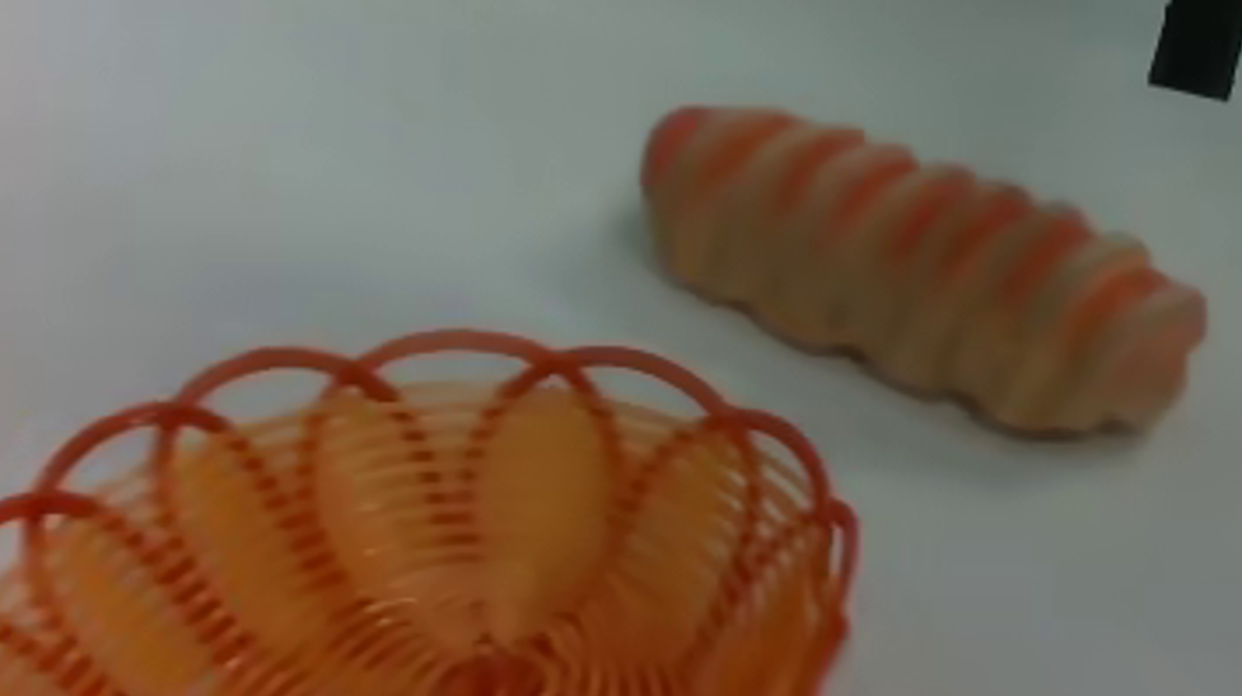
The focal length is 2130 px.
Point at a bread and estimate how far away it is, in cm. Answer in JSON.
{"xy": [928, 274], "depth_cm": 46.2}
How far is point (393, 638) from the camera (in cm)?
36.3
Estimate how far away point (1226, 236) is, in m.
0.56
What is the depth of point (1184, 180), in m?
0.59
